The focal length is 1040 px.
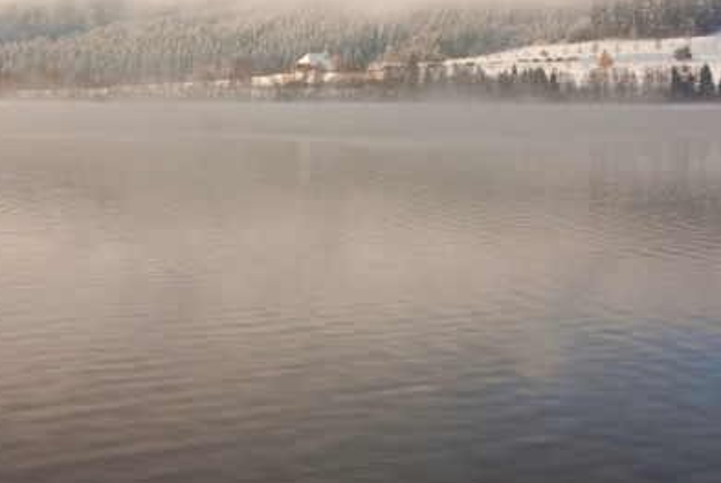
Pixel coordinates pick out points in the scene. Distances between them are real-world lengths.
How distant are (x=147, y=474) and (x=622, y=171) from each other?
6203 centimetres

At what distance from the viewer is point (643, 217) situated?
48.3m

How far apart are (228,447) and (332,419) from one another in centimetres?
228

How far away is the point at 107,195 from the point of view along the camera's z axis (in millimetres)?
57246

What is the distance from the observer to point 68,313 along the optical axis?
27.4 m

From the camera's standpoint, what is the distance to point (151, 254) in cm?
3719

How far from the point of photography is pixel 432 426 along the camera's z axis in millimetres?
18805

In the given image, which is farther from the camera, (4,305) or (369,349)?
(4,305)

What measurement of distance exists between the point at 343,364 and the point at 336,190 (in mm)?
38943

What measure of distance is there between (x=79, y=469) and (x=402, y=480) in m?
5.15

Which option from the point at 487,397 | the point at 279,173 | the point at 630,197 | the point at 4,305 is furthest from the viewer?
the point at 279,173

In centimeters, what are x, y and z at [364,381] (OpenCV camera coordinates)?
(7, 290, 2158)

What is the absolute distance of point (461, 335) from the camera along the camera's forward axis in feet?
83.3

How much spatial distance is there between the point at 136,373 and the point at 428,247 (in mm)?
18899

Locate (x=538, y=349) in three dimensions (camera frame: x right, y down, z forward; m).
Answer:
(4.14, 2.52, 24.13)

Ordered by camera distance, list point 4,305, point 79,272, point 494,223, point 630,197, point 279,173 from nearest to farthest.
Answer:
1. point 4,305
2. point 79,272
3. point 494,223
4. point 630,197
5. point 279,173

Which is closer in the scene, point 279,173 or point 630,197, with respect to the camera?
point 630,197

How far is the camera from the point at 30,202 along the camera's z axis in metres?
53.1

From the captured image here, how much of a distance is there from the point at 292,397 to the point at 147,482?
4830mm

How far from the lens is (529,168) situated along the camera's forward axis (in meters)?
77.5

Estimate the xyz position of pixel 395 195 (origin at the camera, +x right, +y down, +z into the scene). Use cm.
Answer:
(195, -256, 5803)

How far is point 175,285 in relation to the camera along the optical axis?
103ft

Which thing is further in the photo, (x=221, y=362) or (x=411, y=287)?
(x=411, y=287)
